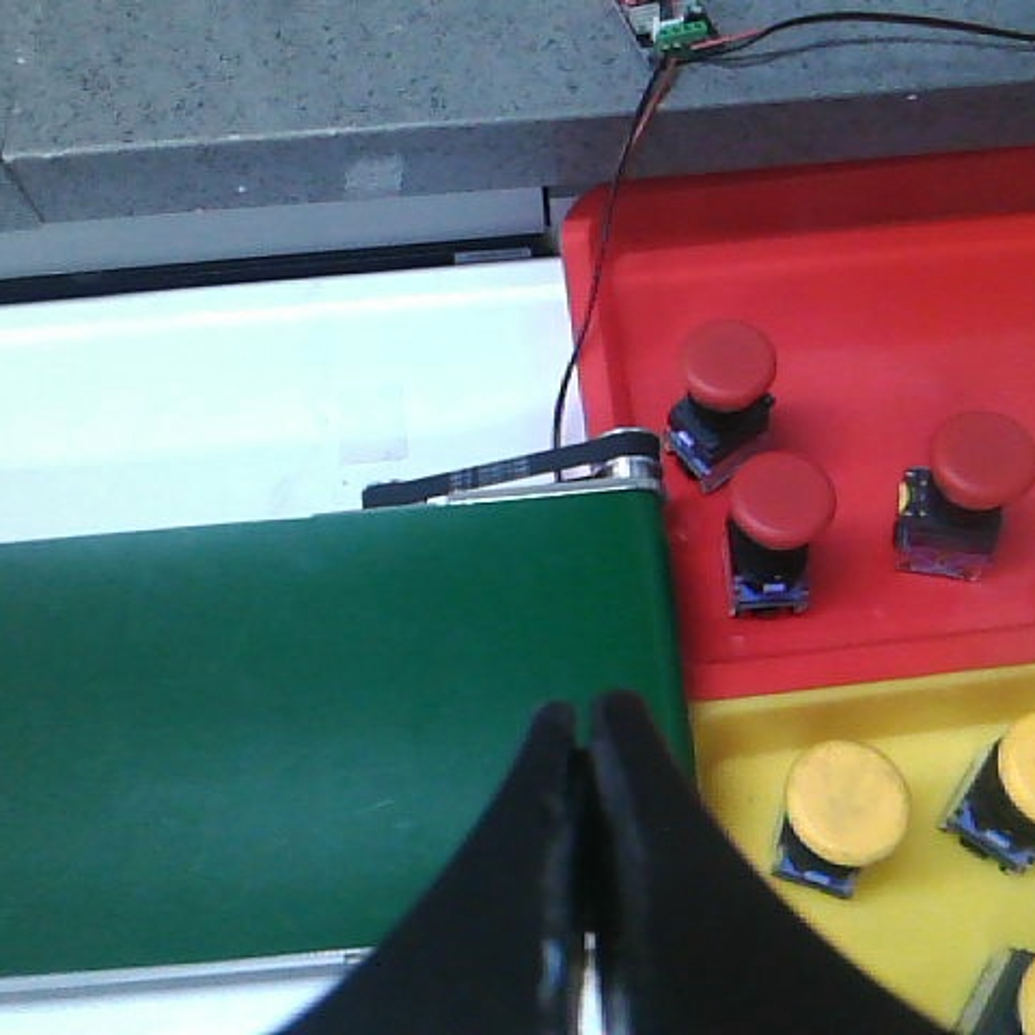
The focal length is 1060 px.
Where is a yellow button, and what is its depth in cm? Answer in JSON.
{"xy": [846, 792], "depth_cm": 32.7}
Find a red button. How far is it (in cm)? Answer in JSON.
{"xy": [984, 458], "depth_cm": 37.7}
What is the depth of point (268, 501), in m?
0.468
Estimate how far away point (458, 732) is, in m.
0.348
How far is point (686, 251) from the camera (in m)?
0.522
